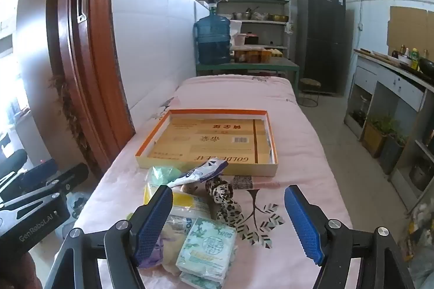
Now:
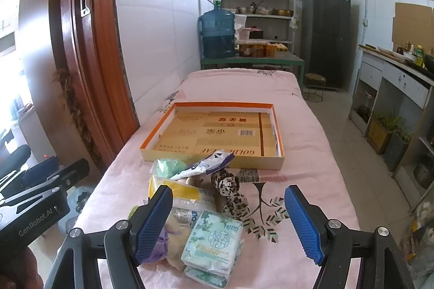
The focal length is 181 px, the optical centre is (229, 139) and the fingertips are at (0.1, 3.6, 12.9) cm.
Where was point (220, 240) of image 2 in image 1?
[214, 247]
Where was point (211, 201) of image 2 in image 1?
[205, 208]
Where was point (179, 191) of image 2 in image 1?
[174, 198]
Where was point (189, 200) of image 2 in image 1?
[184, 207]
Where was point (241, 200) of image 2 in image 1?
[234, 207]
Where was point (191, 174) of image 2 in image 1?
[185, 182]
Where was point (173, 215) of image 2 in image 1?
[168, 221]
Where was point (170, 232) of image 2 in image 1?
[165, 239]
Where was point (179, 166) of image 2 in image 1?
[174, 173]
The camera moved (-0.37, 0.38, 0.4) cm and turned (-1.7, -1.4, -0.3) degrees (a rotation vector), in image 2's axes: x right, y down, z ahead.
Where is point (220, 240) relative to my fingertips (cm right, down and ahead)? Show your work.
Same point in image 1: (214, 247)
Lens distortion: too large to triangulate
Depth by eye ~ 18.4 cm
Right of the camera ~ -1.0 cm
Down from the camera ~ 11.6 cm
From the fingertips = (right, down, depth) - fingertips = (-1.0, 11.6, 18.4) - (0.1, 3.6, 12.9) = (-1.1, 8.0, 5.5) cm
Between the fingers? no
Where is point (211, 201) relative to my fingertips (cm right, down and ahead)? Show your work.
Same point in image 1: (205, 208)
Lens distortion: small
Corrected for the turn = (205, 208) rotated by (1.7, 1.4, 0.3) degrees = (209, 202)
Disparity in x = 209 - 211 = -2 px, too small to triangulate
Depth by eye ~ 26.4 cm
Right of the camera ~ -2.7 cm
Down from the camera ~ 9.5 cm
From the fingertips = (right, down, depth) - fingertips = (-2.7, 9.5, 26.4) - (0.1, 3.6, 12.9) = (-2.8, 5.9, 13.5) cm
Between the fingers? no
